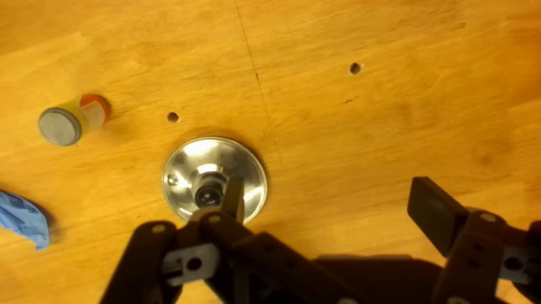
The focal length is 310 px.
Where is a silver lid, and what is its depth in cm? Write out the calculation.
Location: (211, 158)
Edge pixels: (162, 176), (266, 181)
Size in pixels = √((266 - 162)² + (181 - 176)²) = 104 px
Actual size ≈ 9.4 cm
Depth = focal length × actual size / size in pixels = 310 × 9.4 / 104 = 28.0 cm
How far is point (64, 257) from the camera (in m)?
0.320
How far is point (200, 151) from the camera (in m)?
0.270
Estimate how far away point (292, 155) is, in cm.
28.1
